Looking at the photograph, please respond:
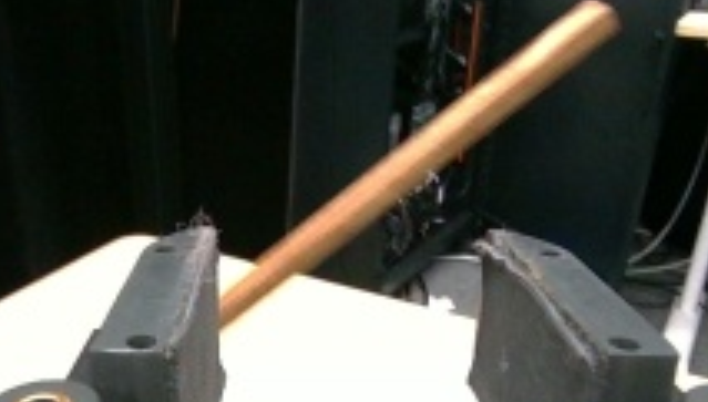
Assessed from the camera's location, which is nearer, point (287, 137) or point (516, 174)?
point (287, 137)

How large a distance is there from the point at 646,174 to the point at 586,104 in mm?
223

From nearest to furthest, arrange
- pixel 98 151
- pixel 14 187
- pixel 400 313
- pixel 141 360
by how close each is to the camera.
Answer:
pixel 141 360, pixel 400 313, pixel 14 187, pixel 98 151

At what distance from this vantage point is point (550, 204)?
186.9 centimetres

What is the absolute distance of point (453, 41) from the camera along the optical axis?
6.646 feet

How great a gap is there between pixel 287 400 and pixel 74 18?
1.101 m

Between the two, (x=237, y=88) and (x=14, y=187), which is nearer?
(x=14, y=187)

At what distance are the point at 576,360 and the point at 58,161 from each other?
139.2cm

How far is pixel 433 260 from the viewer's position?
201.6 cm

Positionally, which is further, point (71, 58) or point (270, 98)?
point (270, 98)

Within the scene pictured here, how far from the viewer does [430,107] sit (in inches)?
79.31

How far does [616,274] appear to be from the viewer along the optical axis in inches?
66.23

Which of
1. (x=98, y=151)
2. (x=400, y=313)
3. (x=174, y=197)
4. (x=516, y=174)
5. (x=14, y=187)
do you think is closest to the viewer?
(x=400, y=313)

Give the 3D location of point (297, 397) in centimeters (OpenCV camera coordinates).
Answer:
(-3.7, 12.8, 46.1)

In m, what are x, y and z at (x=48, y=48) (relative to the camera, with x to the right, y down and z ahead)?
(-0.551, -0.275, 1.281)

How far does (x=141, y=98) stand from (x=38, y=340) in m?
1.011

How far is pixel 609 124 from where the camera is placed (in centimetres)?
165.1

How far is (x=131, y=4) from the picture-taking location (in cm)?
139.7

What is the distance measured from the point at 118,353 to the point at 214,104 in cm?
150.5

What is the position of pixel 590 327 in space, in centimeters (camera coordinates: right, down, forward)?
(2.5, 1.4, 7.9)

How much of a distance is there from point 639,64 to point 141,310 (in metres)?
1.624

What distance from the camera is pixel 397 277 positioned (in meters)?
1.803

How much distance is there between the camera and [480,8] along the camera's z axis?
1.953 m
